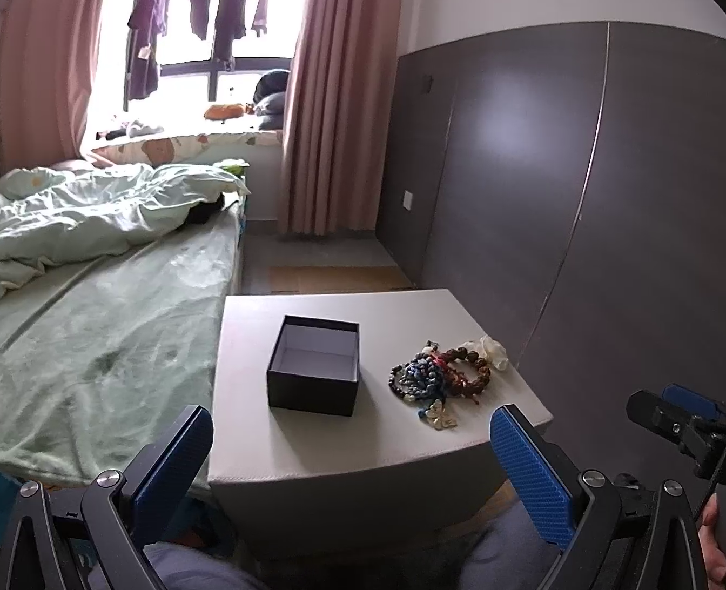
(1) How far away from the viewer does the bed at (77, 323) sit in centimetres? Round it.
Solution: The camera is 42 cm from the bed at (77, 323).
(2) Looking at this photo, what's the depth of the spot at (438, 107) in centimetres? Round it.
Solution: Estimated at 128 cm.
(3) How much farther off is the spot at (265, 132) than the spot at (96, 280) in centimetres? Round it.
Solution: Estimated 113 cm.
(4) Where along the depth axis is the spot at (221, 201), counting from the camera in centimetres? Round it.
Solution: Approximately 96 cm.
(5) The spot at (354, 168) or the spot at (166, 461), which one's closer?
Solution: The nearer one is the spot at (166, 461).
